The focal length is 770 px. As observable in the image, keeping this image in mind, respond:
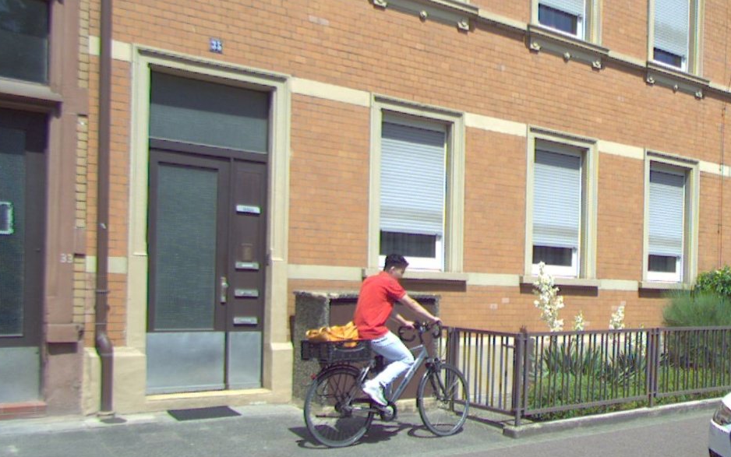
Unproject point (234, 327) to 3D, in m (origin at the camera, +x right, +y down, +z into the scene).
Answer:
(-1.35, 1.02, 8.51)

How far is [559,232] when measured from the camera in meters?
10.7

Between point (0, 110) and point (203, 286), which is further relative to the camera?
point (203, 286)

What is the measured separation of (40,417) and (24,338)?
28.5 inches

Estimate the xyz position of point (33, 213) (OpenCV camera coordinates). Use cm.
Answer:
(-297, -11, 774)

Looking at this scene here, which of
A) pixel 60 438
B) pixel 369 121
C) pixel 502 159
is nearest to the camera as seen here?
pixel 60 438

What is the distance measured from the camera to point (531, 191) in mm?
10327

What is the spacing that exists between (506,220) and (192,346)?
422 cm

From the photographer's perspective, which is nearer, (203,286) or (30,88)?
(30,88)

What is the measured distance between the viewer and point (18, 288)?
25.2 ft

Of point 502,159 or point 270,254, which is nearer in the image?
point 270,254

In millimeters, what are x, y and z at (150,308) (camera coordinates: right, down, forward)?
(-2079, 786, 8128)

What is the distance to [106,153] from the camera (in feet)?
25.4

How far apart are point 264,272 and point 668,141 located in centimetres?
680

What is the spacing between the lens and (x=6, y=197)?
7.66 m

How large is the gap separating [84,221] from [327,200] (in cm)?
246

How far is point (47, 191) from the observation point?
776cm

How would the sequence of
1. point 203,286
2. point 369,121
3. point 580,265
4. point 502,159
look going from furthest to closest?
point 580,265 → point 502,159 → point 369,121 → point 203,286

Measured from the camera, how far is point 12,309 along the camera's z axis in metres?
7.62

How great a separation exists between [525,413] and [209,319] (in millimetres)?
3415

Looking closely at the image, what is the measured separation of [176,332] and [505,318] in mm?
4087

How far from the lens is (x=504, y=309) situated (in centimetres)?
1001

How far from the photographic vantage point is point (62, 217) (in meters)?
7.61
